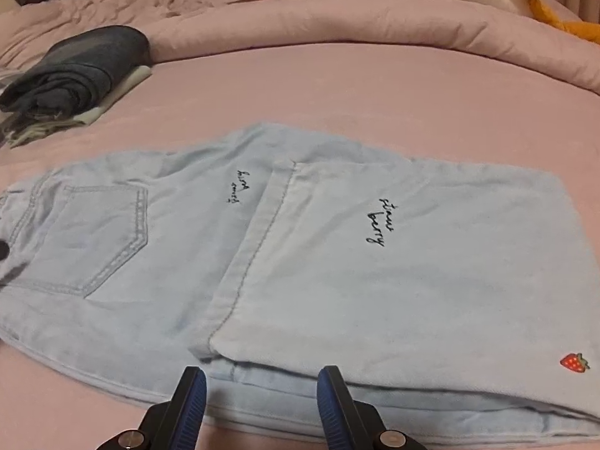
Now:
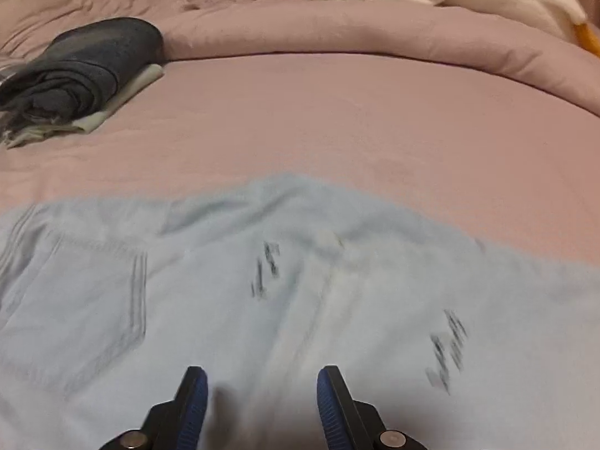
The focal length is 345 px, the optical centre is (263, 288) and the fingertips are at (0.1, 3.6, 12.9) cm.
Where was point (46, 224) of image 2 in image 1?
[62, 181]
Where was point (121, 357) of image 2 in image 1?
[129, 261]
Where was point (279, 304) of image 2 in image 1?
[249, 209]
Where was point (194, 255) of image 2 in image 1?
[185, 187]
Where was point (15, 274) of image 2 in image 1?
[39, 222]
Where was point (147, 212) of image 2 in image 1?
[146, 159]
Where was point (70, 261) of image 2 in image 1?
[84, 203]
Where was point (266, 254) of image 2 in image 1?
[238, 177]
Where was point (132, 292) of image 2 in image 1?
[137, 214]
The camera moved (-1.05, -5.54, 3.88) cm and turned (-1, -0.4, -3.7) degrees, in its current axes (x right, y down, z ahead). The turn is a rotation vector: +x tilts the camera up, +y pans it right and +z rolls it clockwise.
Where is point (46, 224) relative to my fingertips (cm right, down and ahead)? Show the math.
Same point in image 1: (62, 181)
Lens distortion: too large to triangulate
Estimated depth ≈ 20.4 cm
Right of the camera ≈ -15.2 cm
Down from the camera ≈ -4.4 cm
Offset = (right, down, depth) − fingertips = (-15.2, -4.4, 20.4) − (0.1, 3.6, 12.9) = (-15.3, -8.0, 7.5) cm
Would the fingertips close on that exact spot? no
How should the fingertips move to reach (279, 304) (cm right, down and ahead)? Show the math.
Same point in image 1: (249, 209)
Lens distortion: small
With the camera's turn undone = (249, 209) rotated by (1, 0.4, 3.7) degrees = (257, 202)
Disparity in y = 202 − 304 = -102 px
Pixels from centre = 202 − 288 = -86 px
Depth = (focal length × move down − pixels from centre × move ahead) / disparity = (345 × (-5.54) − (-86) × 3.88) / (-102) = (-1911.3 − (-333.68)) / (-102) = -1577.62 / (-102) = 15.5 cm
Right of the camera = (x − centre x) × depth / focal length = (279 − 263) × 15.5 / 345 = 0.7 cm
Down from the camera = (y − centre y) × depth / focal length = (304 − 288) × 15.5 / 345 = 0.7 cm
Offset = (right, down, depth) − fingertips = (0.7, 0.7, 15.5) − (0.1, 3.6, 12.9) = (0.6, -2.9, 2.6) cm
Would the fingertips close on that exact spot? no
